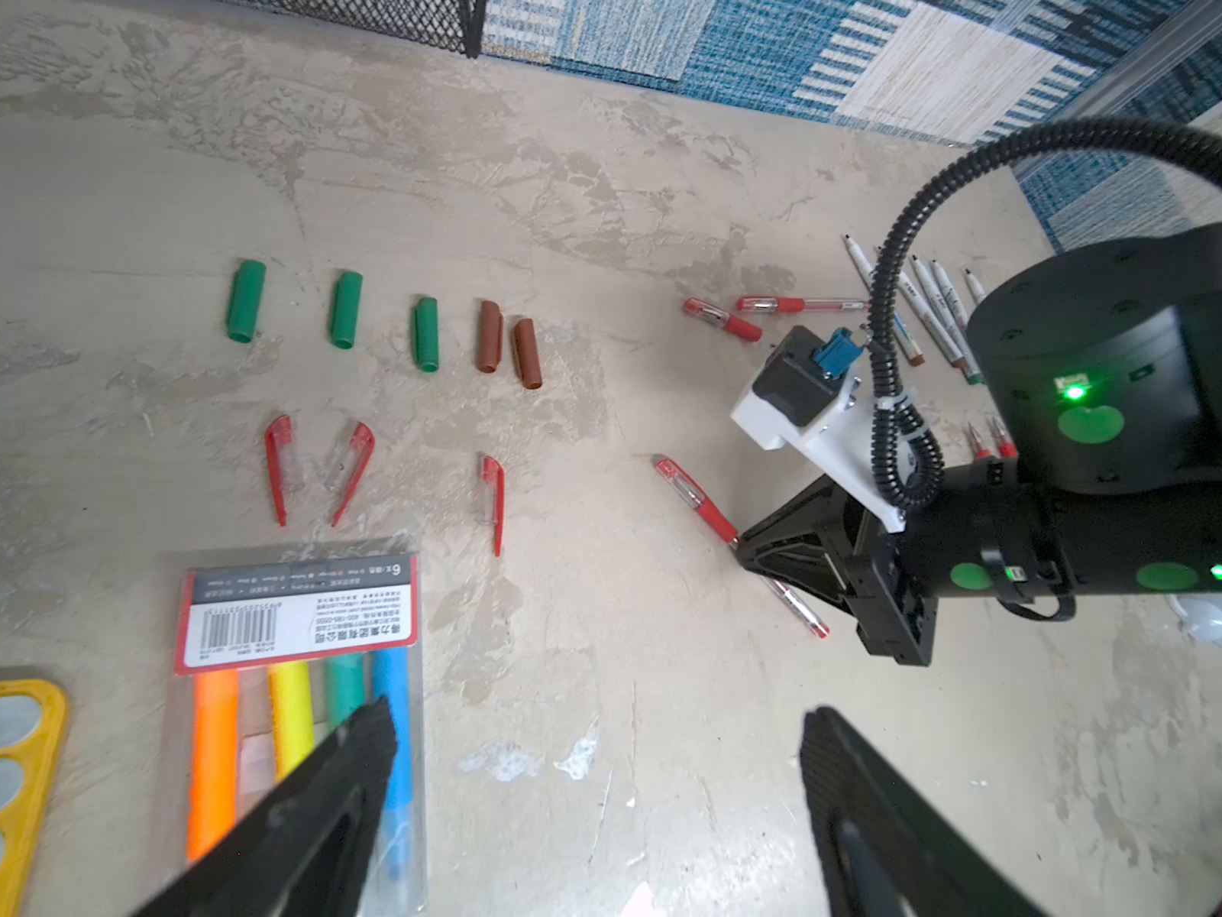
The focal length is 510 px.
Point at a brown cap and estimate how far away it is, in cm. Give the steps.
Pixel: (490, 319)
Edge pixels: (488, 373), (492, 301)
Size in pixels = sqrt((492 - 488)^2 + (373 - 301)^2) = 72 px
Actual size: about 4.5 cm
Depth = focal length * actual size / size in pixels = 510 * 4.5 / 72 = 31.9 cm
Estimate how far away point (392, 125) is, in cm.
34.9
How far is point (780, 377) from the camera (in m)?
0.23
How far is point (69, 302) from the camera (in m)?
0.25
